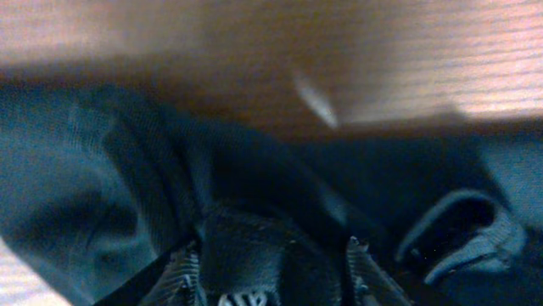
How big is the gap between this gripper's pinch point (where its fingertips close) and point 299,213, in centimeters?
1.8

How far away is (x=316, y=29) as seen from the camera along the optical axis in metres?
0.10

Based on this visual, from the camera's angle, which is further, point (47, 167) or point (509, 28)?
point (47, 167)

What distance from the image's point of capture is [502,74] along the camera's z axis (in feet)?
0.33

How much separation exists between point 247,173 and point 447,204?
0.264 feet

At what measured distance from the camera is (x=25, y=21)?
10.1cm

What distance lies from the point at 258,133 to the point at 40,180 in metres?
0.10

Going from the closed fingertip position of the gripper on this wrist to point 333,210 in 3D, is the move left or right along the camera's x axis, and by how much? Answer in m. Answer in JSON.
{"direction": "right", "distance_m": 0.025}

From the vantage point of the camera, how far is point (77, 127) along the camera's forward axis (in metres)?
0.10

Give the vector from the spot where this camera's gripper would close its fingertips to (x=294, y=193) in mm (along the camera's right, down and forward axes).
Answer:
(9, -18, 11)

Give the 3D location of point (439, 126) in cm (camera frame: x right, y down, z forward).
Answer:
(6.7, -1.1, 11.0)

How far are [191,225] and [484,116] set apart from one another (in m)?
0.12

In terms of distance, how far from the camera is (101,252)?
0.12 meters

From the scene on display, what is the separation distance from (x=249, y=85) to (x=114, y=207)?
77mm

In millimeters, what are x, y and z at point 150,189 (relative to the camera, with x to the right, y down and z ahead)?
(-48, 14, 107)

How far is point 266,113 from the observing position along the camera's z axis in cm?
11.1

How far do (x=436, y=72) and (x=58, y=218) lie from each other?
0.17 m

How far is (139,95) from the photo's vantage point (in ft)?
0.35

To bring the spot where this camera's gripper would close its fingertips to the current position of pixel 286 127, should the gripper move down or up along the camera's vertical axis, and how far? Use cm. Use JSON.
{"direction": "up", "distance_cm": 4.4}

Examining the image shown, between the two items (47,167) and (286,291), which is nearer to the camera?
(286,291)

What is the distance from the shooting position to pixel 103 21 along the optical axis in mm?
99

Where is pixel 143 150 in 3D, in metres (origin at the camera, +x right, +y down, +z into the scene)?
(-0.049, -0.001, 0.104)

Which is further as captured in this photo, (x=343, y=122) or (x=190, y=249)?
(x=343, y=122)

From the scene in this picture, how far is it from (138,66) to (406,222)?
12.4cm

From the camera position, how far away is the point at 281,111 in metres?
0.11
